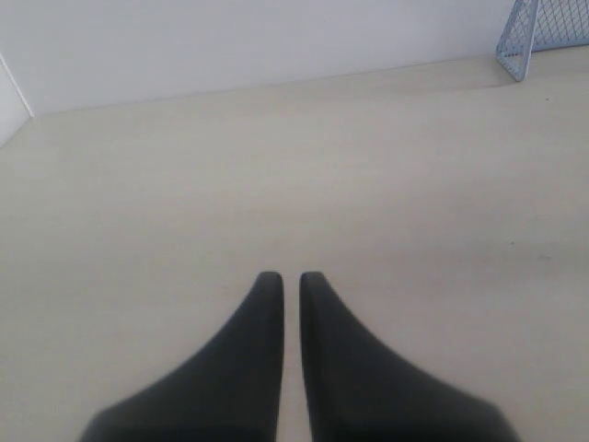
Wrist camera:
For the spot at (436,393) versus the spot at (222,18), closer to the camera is the spot at (436,393).
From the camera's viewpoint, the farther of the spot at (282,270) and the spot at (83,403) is the spot at (282,270).
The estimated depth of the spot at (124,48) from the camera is 0.654 m.
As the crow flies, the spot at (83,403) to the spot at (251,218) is 0.199 m.
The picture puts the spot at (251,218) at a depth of 0.428 m.
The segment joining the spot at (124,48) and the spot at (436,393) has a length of 0.690 m.
